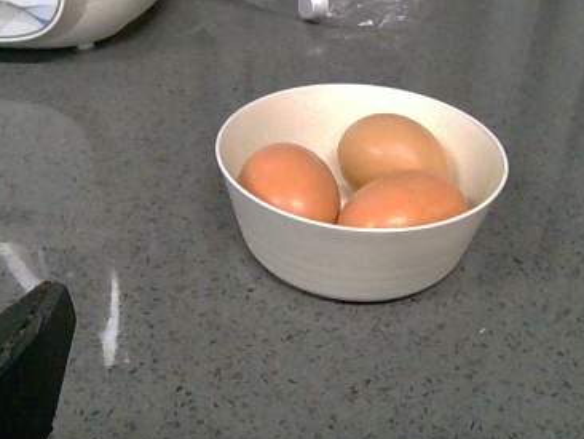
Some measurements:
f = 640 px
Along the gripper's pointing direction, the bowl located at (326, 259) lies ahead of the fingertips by 106 millimetres.
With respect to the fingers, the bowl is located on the right.
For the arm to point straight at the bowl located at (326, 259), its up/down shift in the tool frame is 77 millimetres down.
